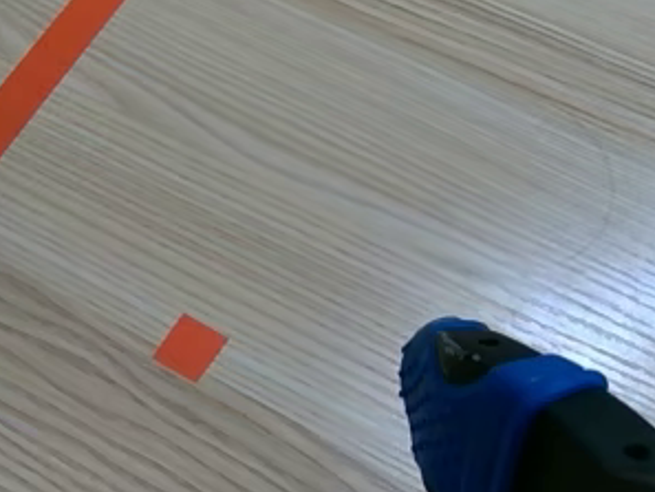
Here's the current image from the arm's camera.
camera-to-surface at (58, 237) distance: 32.4 centimetres
the surface at (329, 34) camera depth: 37.1 centimetres
viewer distance to the surface at (93, 95): 35.2 centimetres
the surface at (212, 318) distance from lens: 31.3 centimetres
depth of the surface at (523, 254): 33.1 centimetres
the surface at (523, 301) depth: 32.3 centimetres
depth reading for the surface at (462, 67): 36.7 centimetres
